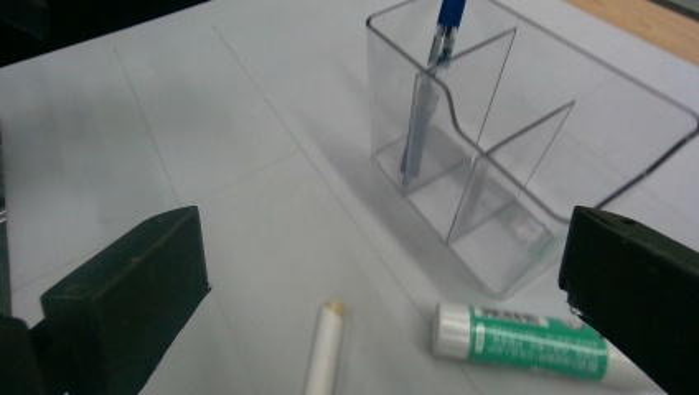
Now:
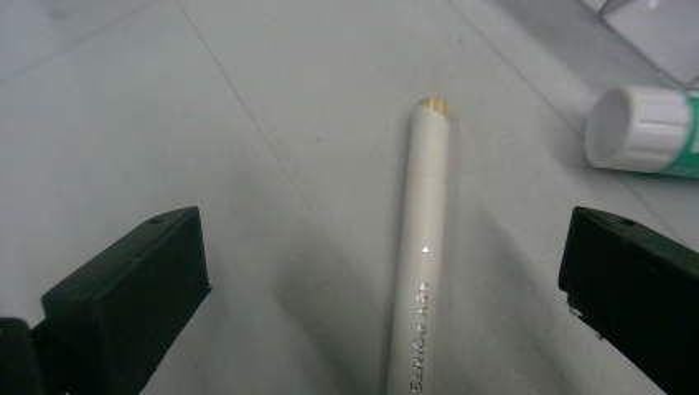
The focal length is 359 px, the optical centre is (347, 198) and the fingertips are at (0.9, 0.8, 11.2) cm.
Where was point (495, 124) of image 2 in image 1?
[377, 316]
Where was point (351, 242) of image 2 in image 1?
out of view
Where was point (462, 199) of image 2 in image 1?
[350, 371]
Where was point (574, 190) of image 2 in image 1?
[425, 368]
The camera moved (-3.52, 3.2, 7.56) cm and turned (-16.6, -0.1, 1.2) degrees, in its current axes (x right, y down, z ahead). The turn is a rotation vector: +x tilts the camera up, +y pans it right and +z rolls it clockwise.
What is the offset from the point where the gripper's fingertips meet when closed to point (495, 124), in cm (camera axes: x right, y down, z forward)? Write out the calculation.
Match in image 1: (377, 316)
Lens distortion: small
Without the rotation = (377, 316) rotated by (16.6, 0.1, -1.2) degrees = (377, 207)
Disparity in x = 377 - 495 = -118 px
Pixels from centre = 377 - 347 = 30 px
Depth = (focal length * move right - pixels from centre * move ahead) / disparity = (359 * (-3.52) - 30 * 7.56) / (-118) = (-1263.68 - 226.8) / (-118) = -1490.48 / (-118) = 12.6 cm
Right of the camera = (x - centre x) * depth / focal length = (495 - 347) * 12.6 / 359 = 5.2 cm
Down from the camera = (y - centre y) * depth / focal length = (124 - 198) * 12.6 / 359 = -2.6 cm
Offset = (right, down, depth) - fingertips = (5.2, -2.6, 12.6) - (0.9, 0.8, 11.2) = (4.3, -3.4, 1.4) cm
Between the fingers? no
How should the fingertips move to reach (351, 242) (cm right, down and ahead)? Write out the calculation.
Match in image 1: out of view, so can't triangulate
Depth by eye: about 11.8 cm
Right of the camera = (x - centre x) * depth / focal length = (351 - 347) * 11.8 / 359 = 0.1 cm
Down from the camera = (y - centre y) * depth / focal length = (242 - 198) * 11.8 / 359 = 1.4 cm
Offset = (right, down, depth) - fingertips = (0.1, 1.4, 11.8) - (0.9, 0.8, 11.2) = (-0.8, 0.6, 0.6) cm
Between the fingers? yes
